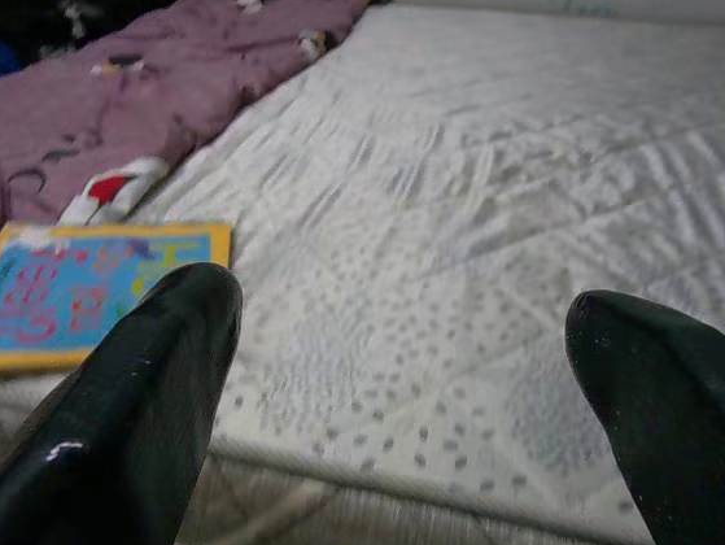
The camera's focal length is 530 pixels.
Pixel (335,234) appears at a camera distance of 19.6 inches.
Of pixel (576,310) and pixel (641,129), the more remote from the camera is pixel (641,129).
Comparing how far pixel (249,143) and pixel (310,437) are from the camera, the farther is pixel (249,143).
